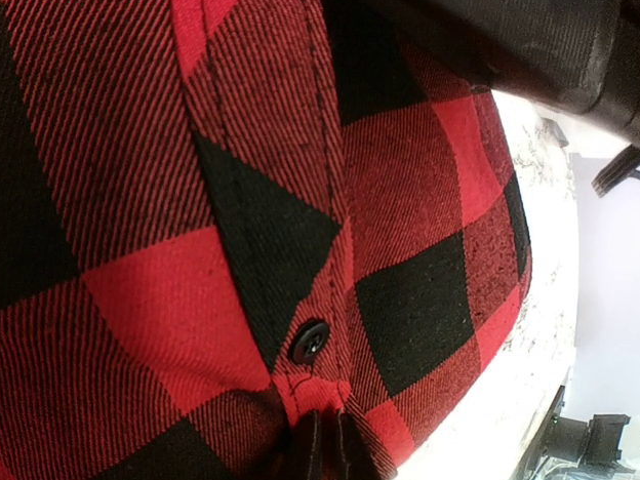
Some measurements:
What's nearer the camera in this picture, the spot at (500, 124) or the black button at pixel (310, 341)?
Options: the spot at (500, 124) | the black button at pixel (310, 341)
the black button at pixel (310, 341)
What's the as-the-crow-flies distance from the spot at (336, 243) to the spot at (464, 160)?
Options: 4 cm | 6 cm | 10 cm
6 cm
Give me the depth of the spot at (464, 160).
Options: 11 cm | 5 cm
11 cm
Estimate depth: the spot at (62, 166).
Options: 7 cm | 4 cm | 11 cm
4 cm
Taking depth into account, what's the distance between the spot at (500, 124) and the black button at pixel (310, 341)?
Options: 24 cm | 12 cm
12 cm
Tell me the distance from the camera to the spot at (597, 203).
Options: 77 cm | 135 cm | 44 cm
44 cm
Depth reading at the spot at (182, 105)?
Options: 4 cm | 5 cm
5 cm
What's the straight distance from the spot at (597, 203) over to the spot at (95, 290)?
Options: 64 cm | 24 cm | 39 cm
64 cm
